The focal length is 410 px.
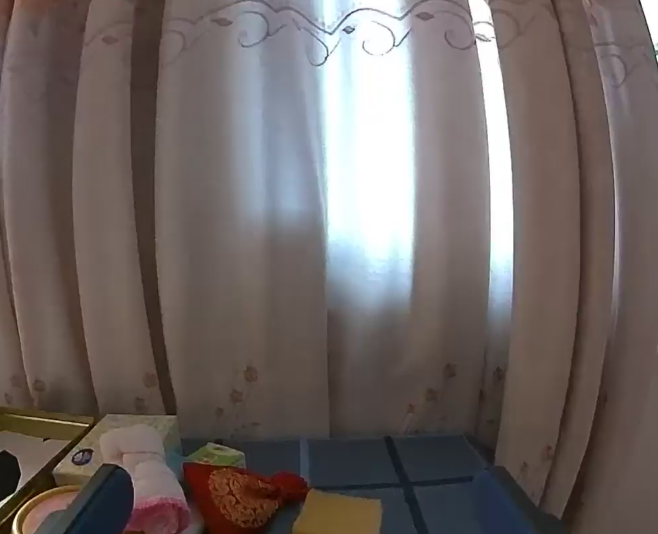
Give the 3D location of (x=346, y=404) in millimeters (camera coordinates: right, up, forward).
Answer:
(23, -165, 477)

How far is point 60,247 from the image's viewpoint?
422 mm

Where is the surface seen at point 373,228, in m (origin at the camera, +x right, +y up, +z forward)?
(0.049, 0.043, 0.450)

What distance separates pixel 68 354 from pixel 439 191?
0.482 meters

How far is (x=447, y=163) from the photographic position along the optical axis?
0.424 meters

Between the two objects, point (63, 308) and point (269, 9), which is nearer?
point (269, 9)

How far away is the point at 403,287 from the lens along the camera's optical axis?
0.458m

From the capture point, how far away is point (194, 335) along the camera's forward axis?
44.6 centimetres

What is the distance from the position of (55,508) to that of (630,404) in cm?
58.0

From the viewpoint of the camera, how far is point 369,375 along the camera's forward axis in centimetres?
47.2

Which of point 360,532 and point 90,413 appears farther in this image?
point 90,413

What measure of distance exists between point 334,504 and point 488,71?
0.467 metres

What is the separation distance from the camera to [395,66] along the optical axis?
0.423 m

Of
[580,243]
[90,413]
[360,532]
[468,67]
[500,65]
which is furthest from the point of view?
[90,413]

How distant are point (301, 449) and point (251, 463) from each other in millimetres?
64

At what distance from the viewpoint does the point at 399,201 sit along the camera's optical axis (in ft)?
1.464

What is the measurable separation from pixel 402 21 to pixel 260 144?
0.225m

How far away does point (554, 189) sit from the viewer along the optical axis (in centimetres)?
33.6

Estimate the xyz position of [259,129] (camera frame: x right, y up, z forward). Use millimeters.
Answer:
(-69, 145, 408)

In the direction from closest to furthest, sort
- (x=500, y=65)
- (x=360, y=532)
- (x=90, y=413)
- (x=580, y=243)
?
(x=360, y=532) → (x=580, y=243) → (x=500, y=65) → (x=90, y=413)

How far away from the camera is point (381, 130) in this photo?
0.438m

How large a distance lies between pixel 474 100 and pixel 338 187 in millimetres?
185
